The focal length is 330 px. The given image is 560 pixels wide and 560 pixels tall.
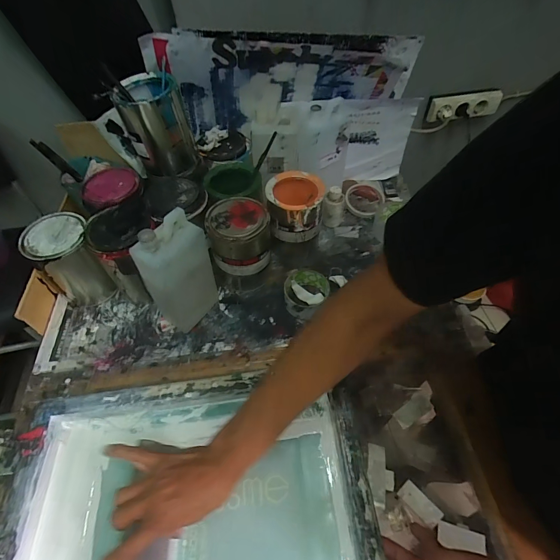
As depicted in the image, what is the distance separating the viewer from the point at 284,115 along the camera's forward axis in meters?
0.657

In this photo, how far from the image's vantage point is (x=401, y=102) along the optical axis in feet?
2.261

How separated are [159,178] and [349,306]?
470mm

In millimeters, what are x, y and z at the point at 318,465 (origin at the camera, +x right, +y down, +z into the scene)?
(54, 262, 467)

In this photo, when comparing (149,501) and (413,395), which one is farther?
(413,395)

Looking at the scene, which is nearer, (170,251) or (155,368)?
(170,251)

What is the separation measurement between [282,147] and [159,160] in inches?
9.34

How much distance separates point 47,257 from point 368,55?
0.638 m

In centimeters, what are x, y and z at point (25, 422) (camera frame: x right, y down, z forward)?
(-39.6, 22.2, 51.5)

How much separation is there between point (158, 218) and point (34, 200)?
21.72 inches

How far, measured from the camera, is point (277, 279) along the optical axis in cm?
66.6

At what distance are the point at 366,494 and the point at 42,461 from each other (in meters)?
0.436

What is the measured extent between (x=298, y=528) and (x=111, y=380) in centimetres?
36.3

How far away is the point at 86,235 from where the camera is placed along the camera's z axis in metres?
0.530

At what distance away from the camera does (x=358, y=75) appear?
24.35 inches

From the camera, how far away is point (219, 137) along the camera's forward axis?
0.690 m

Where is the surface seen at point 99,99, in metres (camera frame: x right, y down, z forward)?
(-0.397, -0.397, 0.727)

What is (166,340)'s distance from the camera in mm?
598

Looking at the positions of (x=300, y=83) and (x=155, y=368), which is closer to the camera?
(x=155, y=368)

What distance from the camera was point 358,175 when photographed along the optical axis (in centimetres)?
83.5

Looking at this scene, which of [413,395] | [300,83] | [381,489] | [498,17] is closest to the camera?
[381,489]

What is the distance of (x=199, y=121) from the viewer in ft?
2.328

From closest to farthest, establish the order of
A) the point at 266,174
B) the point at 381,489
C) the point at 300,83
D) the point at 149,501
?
the point at 149,501 → the point at 381,489 → the point at 300,83 → the point at 266,174
